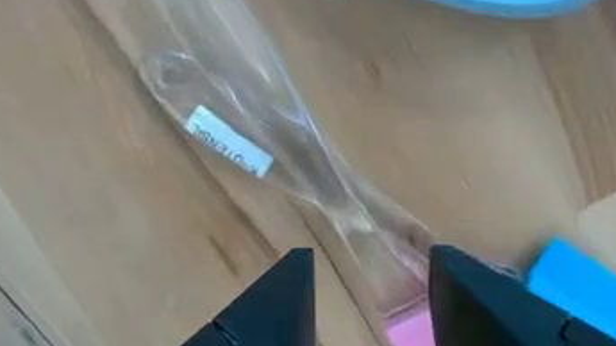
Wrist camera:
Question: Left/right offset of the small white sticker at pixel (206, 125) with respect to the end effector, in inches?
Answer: Left: 1.7 in

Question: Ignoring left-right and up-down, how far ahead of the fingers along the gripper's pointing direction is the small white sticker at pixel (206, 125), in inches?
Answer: About 2.1 in

